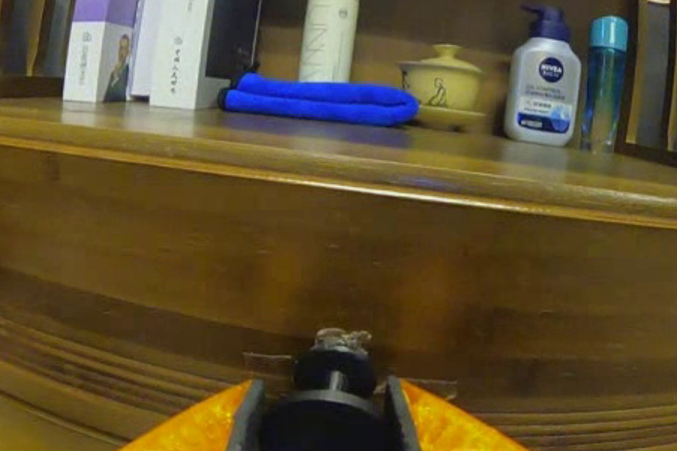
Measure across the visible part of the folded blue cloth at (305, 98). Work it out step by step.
True size ≈ 13.3 cm
Edges: (227, 92), (418, 108)
Apparent size = √((418 − 227)² + (108 − 92)²) = 192 px
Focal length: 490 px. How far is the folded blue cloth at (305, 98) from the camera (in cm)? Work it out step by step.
Distance from the camera = focal length × true size ÷ apparent size = 490 × 13.3 ÷ 192 = 33.9 cm
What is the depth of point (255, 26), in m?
0.420
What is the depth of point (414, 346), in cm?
15.0
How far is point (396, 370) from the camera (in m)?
0.152
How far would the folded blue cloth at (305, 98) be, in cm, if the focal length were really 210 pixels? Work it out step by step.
Distance from the camera = focal length × true size ÷ apparent size = 210 × 13.3 ÷ 192 = 14.5 cm
